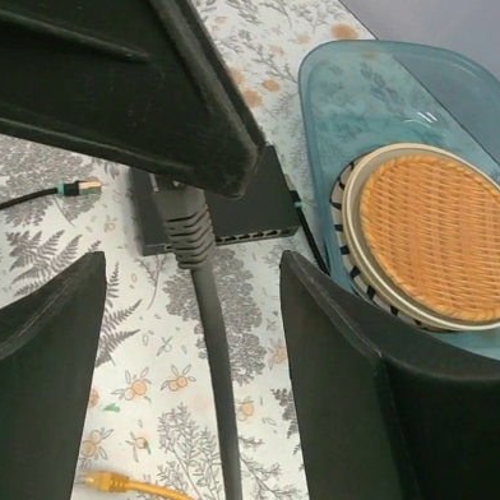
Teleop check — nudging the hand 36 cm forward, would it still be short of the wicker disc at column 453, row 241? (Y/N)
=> N
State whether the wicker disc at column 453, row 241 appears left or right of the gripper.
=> Right
